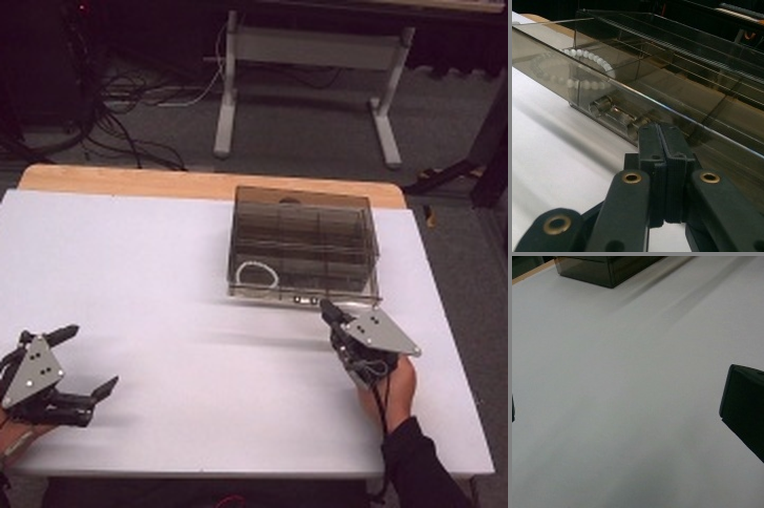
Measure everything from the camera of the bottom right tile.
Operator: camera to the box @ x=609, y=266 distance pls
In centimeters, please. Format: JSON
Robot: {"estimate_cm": 29.2}
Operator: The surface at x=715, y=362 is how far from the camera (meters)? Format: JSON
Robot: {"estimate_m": 0.193}
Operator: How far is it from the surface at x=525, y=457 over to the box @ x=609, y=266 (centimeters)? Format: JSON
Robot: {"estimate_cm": 25.2}
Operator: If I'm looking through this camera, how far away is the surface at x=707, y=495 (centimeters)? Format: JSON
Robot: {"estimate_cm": 12.4}
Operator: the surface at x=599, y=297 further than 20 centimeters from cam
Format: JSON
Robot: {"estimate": true}
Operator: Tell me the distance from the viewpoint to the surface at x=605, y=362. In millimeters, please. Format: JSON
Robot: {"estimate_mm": 206}
